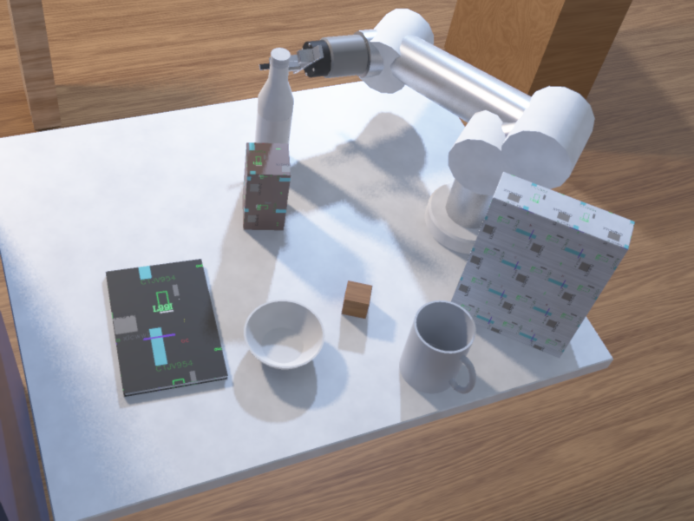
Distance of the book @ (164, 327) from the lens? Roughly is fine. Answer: 1.3 m
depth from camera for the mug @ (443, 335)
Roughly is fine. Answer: 1.3 m
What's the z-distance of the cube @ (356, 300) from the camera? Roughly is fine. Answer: 1.3 m
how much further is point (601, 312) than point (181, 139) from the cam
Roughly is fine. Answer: 0.9 m
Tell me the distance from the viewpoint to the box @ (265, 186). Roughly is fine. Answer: 1.3 m
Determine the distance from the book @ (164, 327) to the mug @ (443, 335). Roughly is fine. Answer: 0.4 m
